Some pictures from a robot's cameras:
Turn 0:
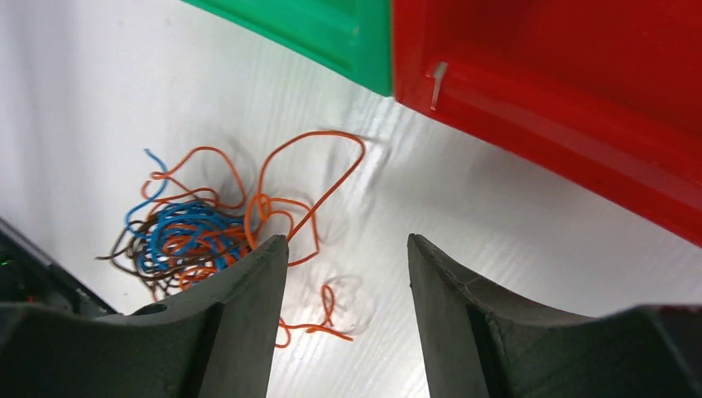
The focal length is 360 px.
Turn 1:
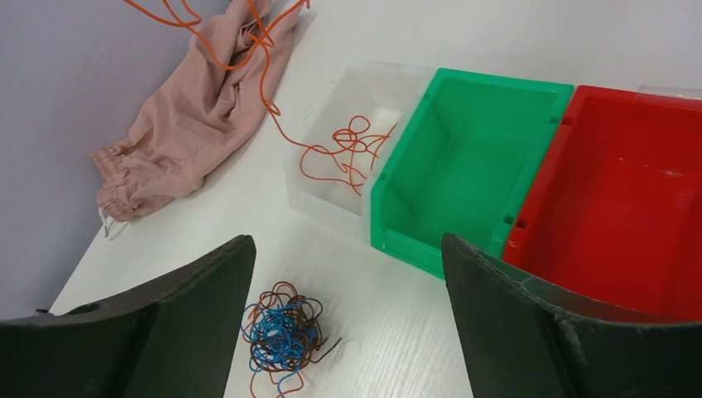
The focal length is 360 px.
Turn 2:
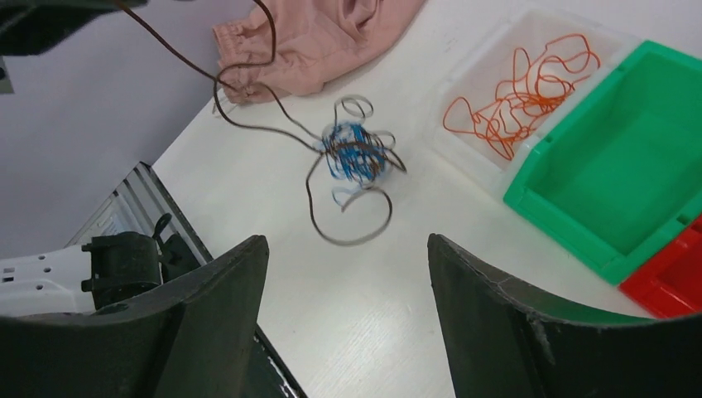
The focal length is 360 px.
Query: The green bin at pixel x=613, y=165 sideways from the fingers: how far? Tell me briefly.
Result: My estimate is 26.9 cm to the right.
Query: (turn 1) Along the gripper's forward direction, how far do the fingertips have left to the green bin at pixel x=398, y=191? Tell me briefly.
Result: Estimated 13.8 cm.
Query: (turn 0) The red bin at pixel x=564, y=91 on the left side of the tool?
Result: No.
